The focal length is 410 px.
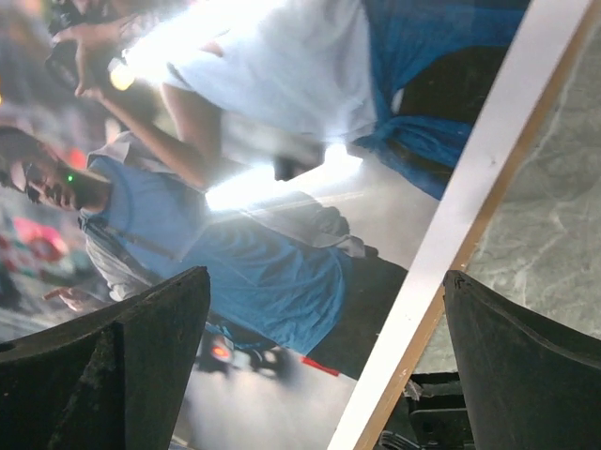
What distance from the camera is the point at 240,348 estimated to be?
0.25 meters

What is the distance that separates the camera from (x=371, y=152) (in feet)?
0.53

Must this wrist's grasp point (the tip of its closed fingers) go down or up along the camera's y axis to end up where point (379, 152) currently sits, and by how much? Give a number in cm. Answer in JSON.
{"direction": "up", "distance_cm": 4.7}

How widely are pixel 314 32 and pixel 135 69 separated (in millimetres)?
75

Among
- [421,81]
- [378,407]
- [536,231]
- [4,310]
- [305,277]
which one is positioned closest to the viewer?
[421,81]

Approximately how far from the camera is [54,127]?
195 mm

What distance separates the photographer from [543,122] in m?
0.14

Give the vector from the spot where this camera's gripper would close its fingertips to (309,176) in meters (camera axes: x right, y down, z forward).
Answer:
(-0.005, -0.039, 0.025)

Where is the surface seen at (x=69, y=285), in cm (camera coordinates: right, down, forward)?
(-13.7, 3.6, 25.7)

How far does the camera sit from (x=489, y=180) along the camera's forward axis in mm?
155

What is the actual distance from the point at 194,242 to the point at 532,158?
0.16 m

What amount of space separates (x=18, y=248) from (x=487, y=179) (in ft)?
0.84

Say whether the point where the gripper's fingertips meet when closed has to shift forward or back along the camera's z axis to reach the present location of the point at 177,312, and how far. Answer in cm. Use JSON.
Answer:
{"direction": "back", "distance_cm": 2.8}

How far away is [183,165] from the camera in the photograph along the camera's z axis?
0.19m

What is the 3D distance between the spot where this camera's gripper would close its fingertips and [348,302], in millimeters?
64

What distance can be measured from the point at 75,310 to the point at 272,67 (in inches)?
8.21

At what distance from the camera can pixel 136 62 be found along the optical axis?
0.545 ft

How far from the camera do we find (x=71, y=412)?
0.252ft

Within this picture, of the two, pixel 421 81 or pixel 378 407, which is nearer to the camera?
pixel 421 81

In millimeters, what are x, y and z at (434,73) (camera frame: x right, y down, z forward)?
(47, -53, 139)

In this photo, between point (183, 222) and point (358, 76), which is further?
point (183, 222)

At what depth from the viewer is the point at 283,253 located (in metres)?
0.20

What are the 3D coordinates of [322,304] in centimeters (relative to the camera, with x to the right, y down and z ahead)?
(1.2, 4.1, 21.2)

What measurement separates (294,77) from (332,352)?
15.1 centimetres

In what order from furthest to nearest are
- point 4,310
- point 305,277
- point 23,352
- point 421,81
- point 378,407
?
point 4,310, point 378,407, point 305,277, point 421,81, point 23,352

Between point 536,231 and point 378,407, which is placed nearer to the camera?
point 536,231

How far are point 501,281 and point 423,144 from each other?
0.264ft
